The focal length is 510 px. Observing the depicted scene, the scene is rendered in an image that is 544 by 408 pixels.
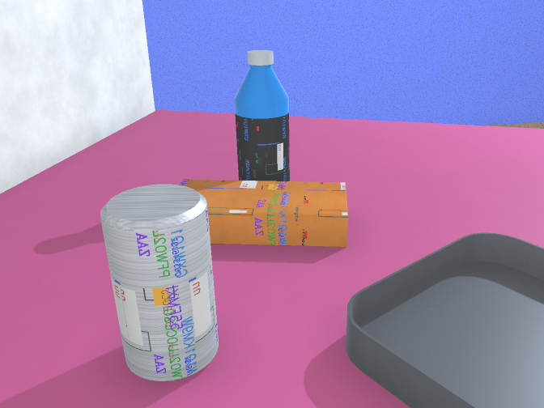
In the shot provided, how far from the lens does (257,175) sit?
61.9cm

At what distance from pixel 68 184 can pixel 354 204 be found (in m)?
0.379

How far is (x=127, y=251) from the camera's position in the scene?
31.2 cm

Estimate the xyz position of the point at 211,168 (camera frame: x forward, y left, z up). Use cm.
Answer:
(74.3, 8.6, 5.0)

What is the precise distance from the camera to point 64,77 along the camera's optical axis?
796 mm

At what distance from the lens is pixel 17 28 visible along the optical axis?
2.282 feet

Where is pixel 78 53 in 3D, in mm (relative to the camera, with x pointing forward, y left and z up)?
(824, 302, 236)

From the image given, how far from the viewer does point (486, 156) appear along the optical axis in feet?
2.521

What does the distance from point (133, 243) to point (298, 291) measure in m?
0.185

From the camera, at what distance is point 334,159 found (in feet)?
2.530

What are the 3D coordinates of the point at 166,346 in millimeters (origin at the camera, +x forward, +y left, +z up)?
(339, 68, -92)

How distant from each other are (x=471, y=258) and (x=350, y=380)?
0.200 metres

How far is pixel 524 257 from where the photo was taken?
457 mm

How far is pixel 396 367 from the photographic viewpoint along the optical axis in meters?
0.326

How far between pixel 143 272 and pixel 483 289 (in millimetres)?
291

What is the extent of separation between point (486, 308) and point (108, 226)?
30.1 cm

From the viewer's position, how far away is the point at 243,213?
0.516 m

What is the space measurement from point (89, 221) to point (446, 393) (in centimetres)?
43.7
